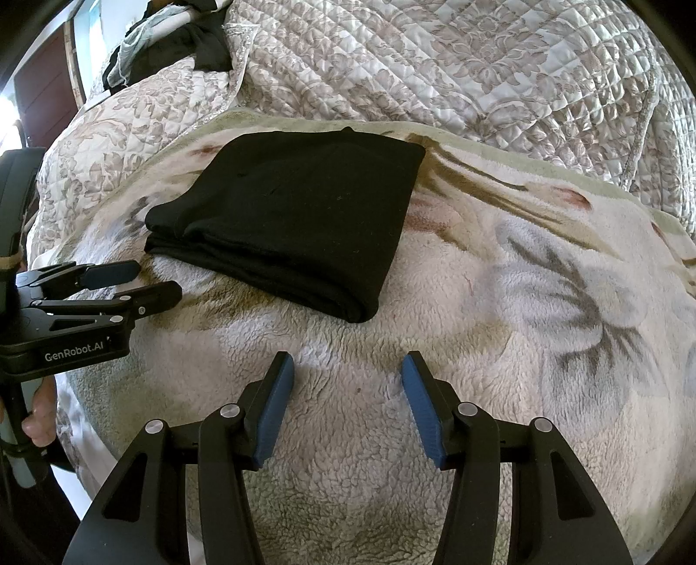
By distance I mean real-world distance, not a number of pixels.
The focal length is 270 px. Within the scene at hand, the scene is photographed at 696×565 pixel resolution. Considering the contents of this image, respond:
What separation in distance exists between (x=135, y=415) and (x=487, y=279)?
221mm

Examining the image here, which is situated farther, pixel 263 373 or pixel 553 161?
pixel 553 161

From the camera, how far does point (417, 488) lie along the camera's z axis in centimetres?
8.2

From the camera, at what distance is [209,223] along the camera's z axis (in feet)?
0.482

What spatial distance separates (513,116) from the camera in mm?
283

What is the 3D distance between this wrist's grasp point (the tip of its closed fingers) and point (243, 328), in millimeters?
58

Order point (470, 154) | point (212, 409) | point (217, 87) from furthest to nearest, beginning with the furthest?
point (217, 87)
point (470, 154)
point (212, 409)

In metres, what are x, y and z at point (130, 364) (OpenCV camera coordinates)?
(-0.131, 0.044, 0.119)

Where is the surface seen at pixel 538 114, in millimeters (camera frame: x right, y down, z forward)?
(291, -268, 258)

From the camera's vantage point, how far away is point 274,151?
221 mm

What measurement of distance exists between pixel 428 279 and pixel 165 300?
0.160 m

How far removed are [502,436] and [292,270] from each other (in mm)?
114

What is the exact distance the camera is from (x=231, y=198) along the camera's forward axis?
0.174 m

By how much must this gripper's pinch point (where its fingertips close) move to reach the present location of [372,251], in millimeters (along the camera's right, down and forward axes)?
(12, -56, 3)

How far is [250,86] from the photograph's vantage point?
15.66 inches

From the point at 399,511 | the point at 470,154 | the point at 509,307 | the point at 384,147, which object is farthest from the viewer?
the point at 470,154

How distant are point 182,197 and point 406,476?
25.1 centimetres

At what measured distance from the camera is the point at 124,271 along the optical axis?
0.530 feet

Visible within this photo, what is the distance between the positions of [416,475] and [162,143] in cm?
53.1

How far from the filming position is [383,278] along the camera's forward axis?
0.421 ft

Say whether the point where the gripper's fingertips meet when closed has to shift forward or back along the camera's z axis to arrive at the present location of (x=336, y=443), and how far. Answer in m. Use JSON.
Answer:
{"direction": "back", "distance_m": 0.033}

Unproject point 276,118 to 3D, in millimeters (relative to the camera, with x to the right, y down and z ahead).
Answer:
(-129, -320, 406)

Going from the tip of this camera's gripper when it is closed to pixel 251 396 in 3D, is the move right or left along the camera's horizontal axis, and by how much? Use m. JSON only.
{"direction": "left", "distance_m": 0.034}

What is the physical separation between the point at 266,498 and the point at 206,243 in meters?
0.143

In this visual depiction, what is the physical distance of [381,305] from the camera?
0.141m

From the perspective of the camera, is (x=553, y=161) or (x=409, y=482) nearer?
(x=409, y=482)
